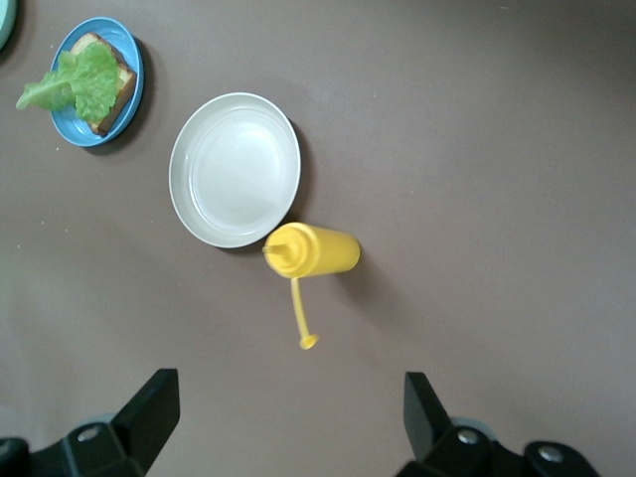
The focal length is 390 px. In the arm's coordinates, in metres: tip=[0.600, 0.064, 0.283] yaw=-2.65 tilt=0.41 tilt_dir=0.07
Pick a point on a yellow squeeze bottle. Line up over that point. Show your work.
Yellow squeeze bottle: at (299, 250)
Going straight down, the gripper lands at: (403, 303)
Error right in the image: about -0.057 m
Error up in the image: about 0.058 m
Image right, in the arm's axes = (cos(yaw), sin(yaw)) = (cos(-2.65), sin(-2.65)) = (-0.882, -0.472)
Image up, in the arm's axes = (-sin(yaw), cos(yaw)) = (0.472, -0.882)
Move = error right * image right + error up * image up = -0.057 * (-0.882, -0.472) + 0.058 * (0.472, -0.882) = (0.078, -0.024) m
Target = tip + move = (0.600, 0.064) + (0.078, -0.024) = (0.678, 0.040) m
Distance to move = sqrt(0.078^2 + (-0.024)^2) = 0.082 m
Lined up to begin with (within 0.02 m)? 0.082 >= 0.02, so no
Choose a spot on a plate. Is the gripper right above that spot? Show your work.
Plate: at (235, 161)
Going straight down, the gripper lands at: (403, 303)
Error right in the image: about -0.217 m
Error up in the image: about 0.182 m
Image right, in the arm's axes = (cos(yaw), sin(yaw)) = (cos(-2.65), sin(-2.65)) = (-0.882, -0.472)
Image up, in the arm's axes = (-sin(yaw), cos(yaw)) = (0.472, -0.882)
Move = error right * image right + error up * image up = -0.217 * (-0.882, -0.472) + 0.182 * (0.472, -0.882) = (0.277, -0.058) m
Target = tip + move = (0.600, 0.064) + (0.277, -0.058) = (0.877, 0.006) m
Distance to move = sqrt(0.277^2 + (-0.058)^2) = 0.283 m
Lined up (within 0.02 m)? 0.283 >= 0.02, so no
